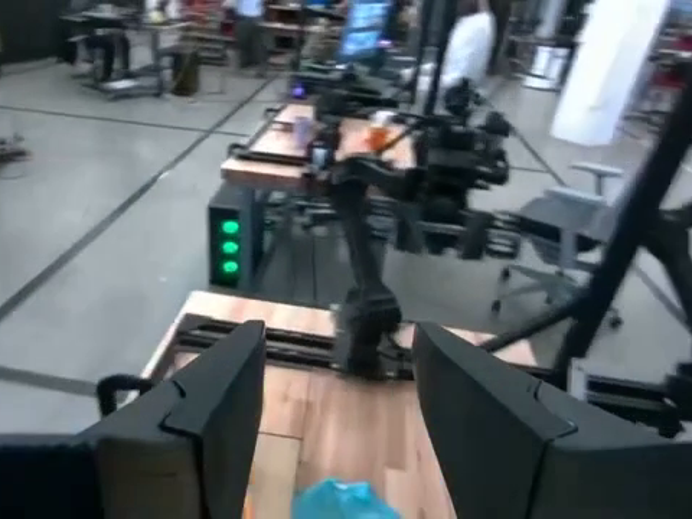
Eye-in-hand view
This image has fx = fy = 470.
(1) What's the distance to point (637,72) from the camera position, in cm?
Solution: 479.8 cm
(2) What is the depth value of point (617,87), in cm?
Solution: 481.8 cm
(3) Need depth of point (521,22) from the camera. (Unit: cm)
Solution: 522.3 cm
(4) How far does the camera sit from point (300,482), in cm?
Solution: 69.7 cm
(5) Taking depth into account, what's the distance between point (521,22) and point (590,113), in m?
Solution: 1.261 m
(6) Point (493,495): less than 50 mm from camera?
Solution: no
